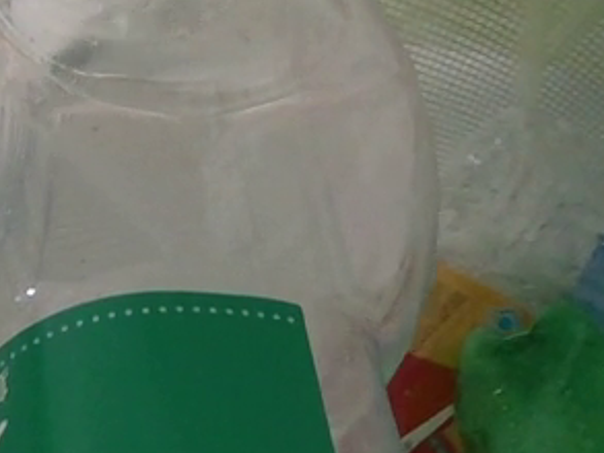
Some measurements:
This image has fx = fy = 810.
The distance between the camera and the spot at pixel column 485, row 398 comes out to 26.9 centimeters.
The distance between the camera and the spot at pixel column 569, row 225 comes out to 30.7 centimeters.
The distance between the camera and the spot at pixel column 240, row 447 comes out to 6.1 centimeters.
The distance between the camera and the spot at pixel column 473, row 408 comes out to 27.3 centimeters.
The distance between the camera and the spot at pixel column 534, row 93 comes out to 28.9 centimeters.
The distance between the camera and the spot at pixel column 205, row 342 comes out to 6.6 centimeters.
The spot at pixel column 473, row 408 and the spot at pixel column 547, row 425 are 3.0 centimeters apart.
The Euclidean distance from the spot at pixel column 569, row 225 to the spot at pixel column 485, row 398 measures 7.7 centimeters.
